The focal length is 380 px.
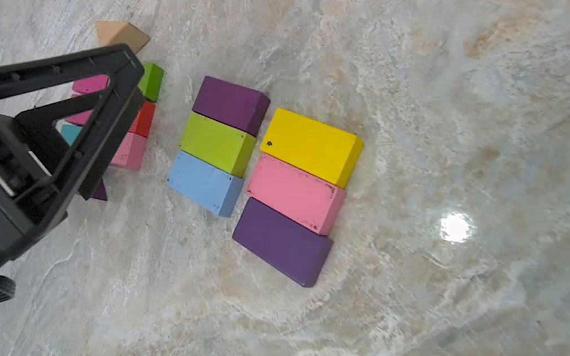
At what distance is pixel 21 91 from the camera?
14.1 cm

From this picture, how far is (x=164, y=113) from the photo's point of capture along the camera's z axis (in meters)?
0.329

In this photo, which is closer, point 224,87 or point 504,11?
point 504,11

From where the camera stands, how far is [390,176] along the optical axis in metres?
0.229

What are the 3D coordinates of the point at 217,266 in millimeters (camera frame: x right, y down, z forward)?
(-51, 60, 271)

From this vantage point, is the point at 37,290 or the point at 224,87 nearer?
the point at 224,87

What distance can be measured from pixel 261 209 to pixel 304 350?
84mm

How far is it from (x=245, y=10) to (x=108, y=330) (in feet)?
0.906

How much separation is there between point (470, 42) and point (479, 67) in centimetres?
1.6

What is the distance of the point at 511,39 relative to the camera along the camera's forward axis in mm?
215

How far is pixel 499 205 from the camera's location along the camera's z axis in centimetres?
20.2

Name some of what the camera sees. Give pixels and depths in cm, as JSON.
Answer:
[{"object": "blocks", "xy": [309, 145], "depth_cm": 24.0}]

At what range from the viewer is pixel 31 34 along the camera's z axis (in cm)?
48.5

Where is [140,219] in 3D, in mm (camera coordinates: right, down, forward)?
(-127, 34, 316)

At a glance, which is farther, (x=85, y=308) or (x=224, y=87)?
(x=85, y=308)

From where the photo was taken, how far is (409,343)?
207 millimetres

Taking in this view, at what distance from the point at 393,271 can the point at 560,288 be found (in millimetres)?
73

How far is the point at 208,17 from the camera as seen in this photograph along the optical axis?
1.076 feet
